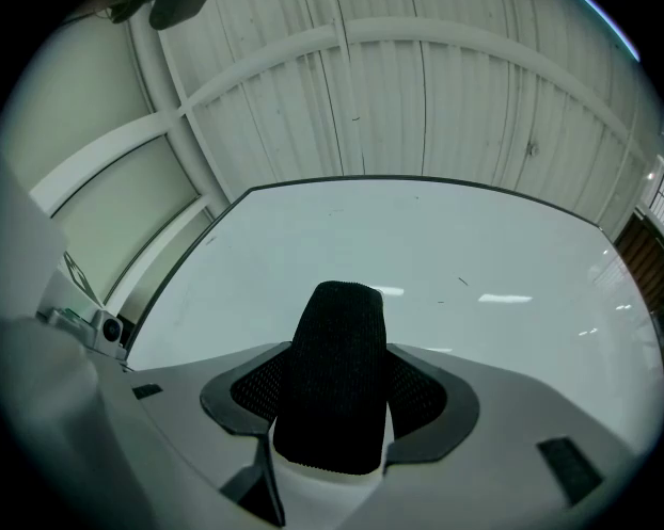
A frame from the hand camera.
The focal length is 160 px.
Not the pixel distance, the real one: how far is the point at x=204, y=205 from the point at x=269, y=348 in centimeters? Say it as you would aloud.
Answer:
one hundred fifty-eight centimetres
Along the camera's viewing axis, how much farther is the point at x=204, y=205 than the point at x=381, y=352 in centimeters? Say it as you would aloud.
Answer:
one hundred three centimetres
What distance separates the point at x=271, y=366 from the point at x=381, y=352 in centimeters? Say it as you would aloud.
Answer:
seven centimetres
